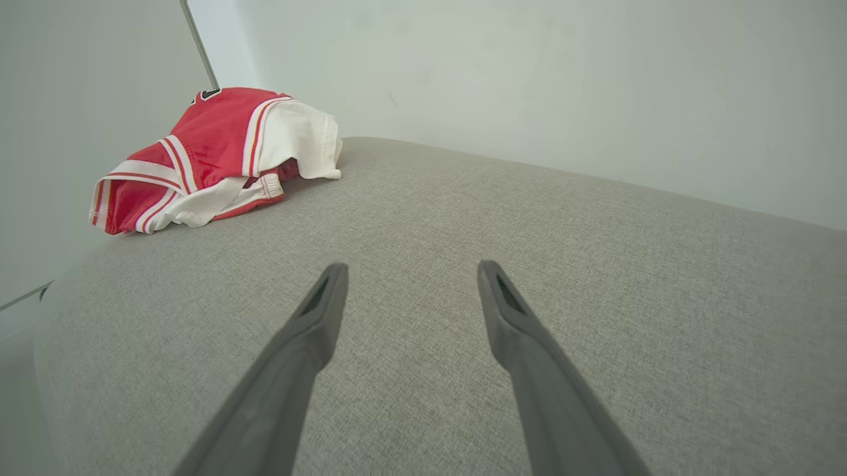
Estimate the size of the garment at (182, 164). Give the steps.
Actual size ≈ 27.3 cm
Endpoints: (94, 193), (332, 117)
Size in pixels = √((332 - 94)² + (193 - 117)²) = 250 px
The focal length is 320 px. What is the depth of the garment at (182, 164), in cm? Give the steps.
Depth = focal length · actual size / size in pixels = 320 · 27.3 / 250 = 34.9 cm
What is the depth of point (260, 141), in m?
0.345
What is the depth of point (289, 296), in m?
0.233
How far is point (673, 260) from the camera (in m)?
0.203
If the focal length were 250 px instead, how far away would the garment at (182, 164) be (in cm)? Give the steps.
Depth = focal length · actual size / size in pixels = 250 · 27.3 / 250 = 27.3 cm
